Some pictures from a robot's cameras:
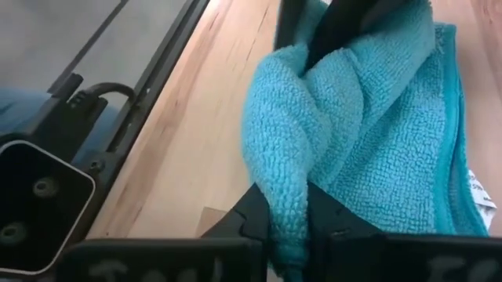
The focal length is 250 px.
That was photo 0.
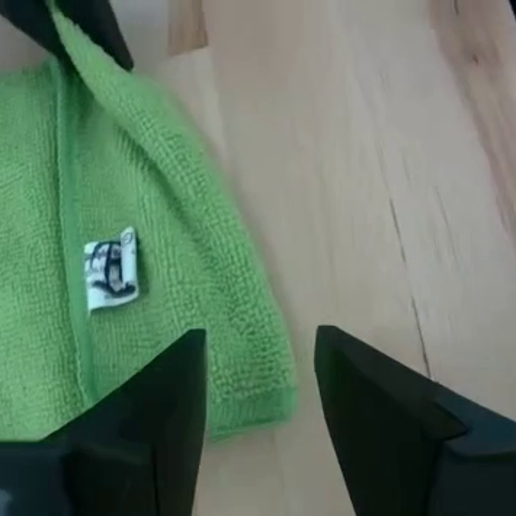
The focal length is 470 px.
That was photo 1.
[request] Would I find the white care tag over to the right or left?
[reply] Left.
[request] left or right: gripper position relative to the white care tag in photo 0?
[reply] Left.
